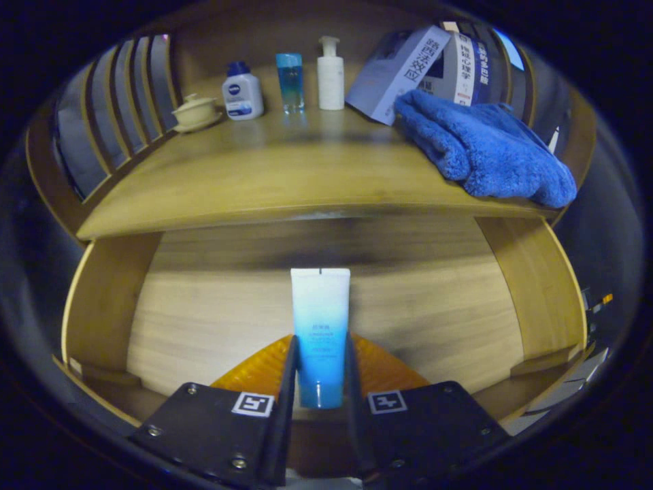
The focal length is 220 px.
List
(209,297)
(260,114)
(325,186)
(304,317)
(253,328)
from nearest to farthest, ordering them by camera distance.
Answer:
(304,317) < (325,186) < (253,328) < (209,297) < (260,114)

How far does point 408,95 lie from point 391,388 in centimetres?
30.1

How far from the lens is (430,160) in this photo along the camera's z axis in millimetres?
188

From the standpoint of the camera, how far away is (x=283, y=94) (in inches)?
11.09

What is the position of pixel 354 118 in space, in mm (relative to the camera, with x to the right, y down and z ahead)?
(42, -220, 283)

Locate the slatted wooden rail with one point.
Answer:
(114, 102)

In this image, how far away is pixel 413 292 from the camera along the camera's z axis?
8.77 inches

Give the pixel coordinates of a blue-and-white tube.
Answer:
[320,319]

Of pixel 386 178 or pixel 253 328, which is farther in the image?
pixel 253 328

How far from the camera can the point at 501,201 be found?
0.15 meters

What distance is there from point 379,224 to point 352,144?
0.419ft

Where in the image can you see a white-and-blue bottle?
[243,92]

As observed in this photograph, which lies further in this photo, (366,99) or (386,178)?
(366,99)

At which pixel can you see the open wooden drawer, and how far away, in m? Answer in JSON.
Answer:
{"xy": [210, 312], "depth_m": 0.206}

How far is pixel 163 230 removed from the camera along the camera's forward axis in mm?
140

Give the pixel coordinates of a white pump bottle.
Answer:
(330, 73)

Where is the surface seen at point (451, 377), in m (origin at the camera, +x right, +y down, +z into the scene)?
(0.124, 0.147, 0.155)

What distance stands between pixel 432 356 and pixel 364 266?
13.6 centimetres

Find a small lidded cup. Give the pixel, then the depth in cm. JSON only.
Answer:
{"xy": [196, 112], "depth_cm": 25.5}

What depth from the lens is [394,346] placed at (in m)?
0.18

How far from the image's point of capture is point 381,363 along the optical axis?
3.77 inches

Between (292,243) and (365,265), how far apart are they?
9.2 cm

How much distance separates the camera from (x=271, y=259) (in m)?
0.25
